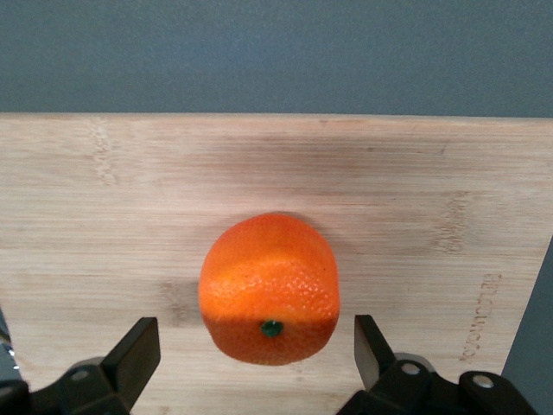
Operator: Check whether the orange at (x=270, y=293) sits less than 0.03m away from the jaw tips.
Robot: No.
